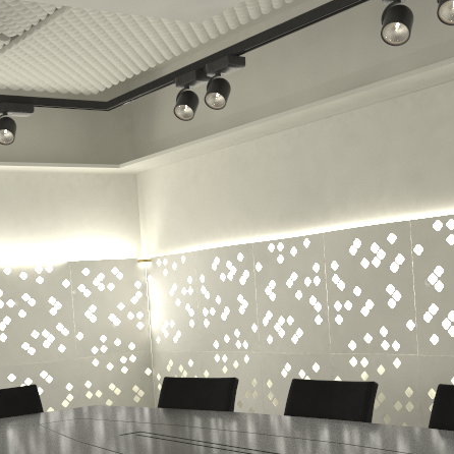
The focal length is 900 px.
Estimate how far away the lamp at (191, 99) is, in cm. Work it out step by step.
Opposite edges: (203, 67), (181, 120)
True size ≈ 24.5 cm
Apparent size = √((203 - 181)² + (120 - 67)²) = 57 px
Depth = focal length · true size / apparent size = 900 · 24.5 / 57 = 386.8 cm
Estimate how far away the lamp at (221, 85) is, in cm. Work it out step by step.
Opposite edges: (237, 54), (210, 108)
True size ≈ 24.4 cm
Apparent size = √((237 - 210)² + (108 - 54)²) = 60 px
Depth = focal length · true size / apparent size = 900 · 24.4 / 60 = 366.0 cm
